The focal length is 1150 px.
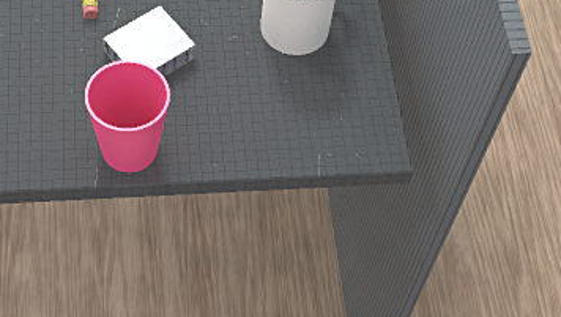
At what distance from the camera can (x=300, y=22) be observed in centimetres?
136.1

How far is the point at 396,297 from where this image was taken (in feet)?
5.581

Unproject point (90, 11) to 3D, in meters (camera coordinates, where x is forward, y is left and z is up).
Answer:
(1.403, 0.234, 0.180)

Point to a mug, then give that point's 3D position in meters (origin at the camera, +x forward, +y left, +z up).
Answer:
[295,13], at (1.346, -0.018, 0.170)

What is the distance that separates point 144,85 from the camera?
1281 millimetres

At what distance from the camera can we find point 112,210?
2176 millimetres

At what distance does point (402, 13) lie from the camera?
1567 millimetres

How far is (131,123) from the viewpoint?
133.8 cm

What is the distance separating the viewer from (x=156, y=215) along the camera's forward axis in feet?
7.150

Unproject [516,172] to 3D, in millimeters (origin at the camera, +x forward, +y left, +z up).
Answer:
(2298, -463, -27)

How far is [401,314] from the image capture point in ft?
5.571
